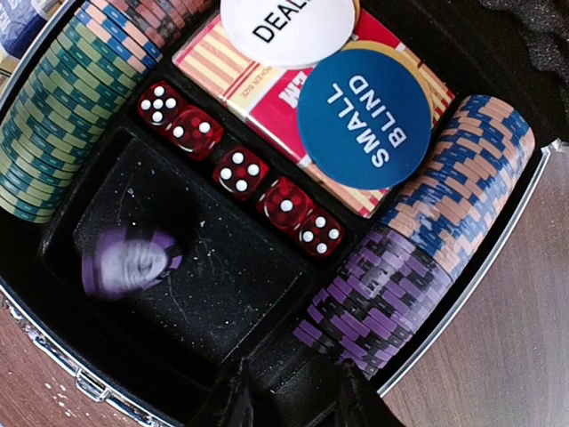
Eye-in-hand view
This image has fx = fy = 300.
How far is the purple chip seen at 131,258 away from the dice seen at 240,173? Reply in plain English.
Looks like 0.057 m.
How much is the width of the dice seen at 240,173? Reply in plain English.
About 0.016 m.
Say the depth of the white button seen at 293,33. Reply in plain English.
0.089 m.
